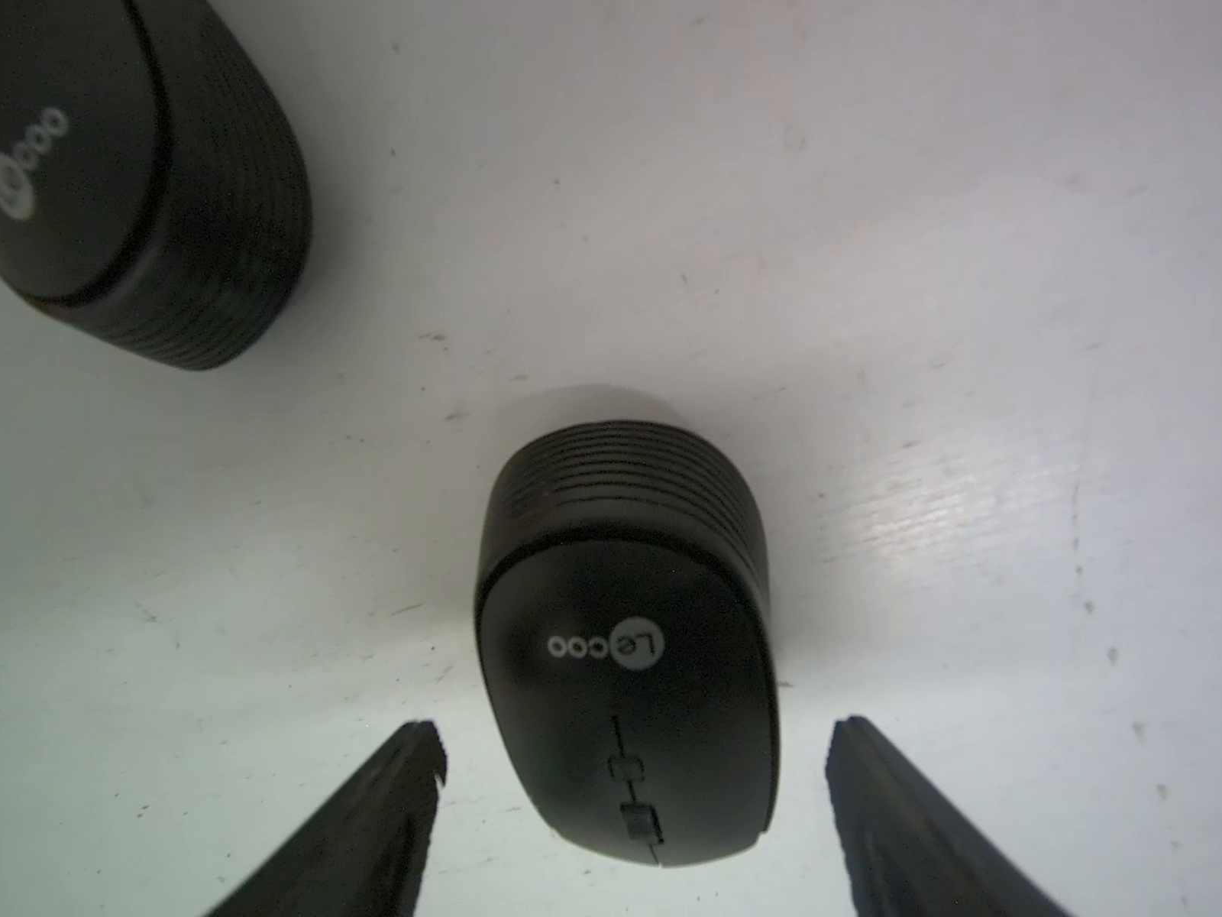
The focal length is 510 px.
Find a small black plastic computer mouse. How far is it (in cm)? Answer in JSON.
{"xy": [623, 565], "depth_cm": 8.4}
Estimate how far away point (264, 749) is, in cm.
14.8
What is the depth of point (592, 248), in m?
0.10
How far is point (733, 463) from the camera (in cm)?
10.7
